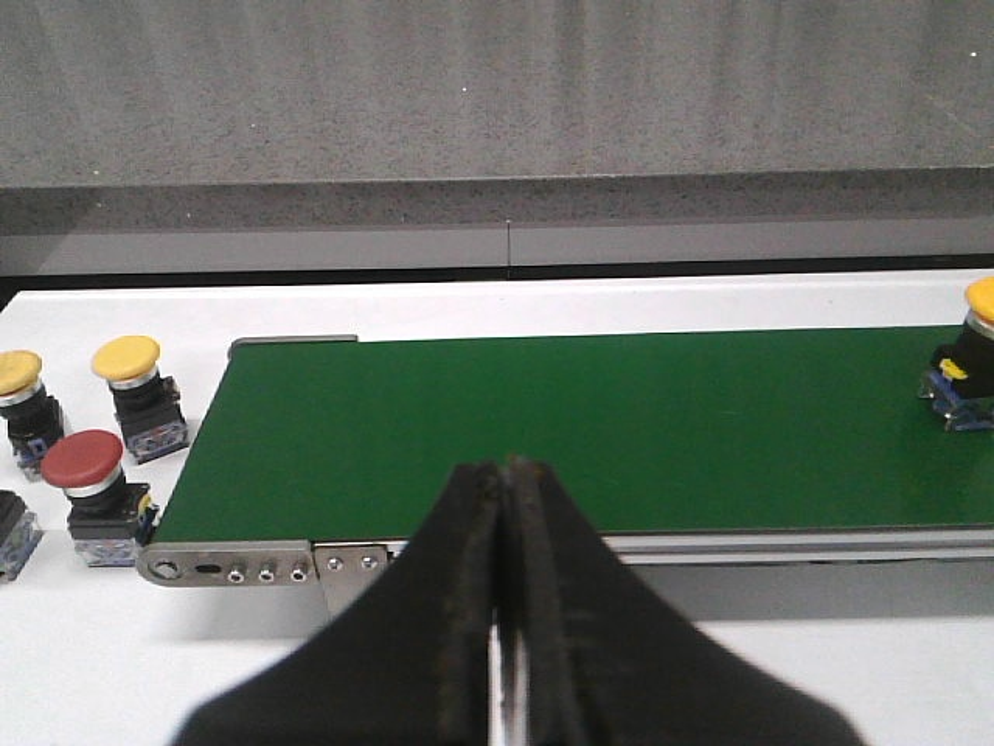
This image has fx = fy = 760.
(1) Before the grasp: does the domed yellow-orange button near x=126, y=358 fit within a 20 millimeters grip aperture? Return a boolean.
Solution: False
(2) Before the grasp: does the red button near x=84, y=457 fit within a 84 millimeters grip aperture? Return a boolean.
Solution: True
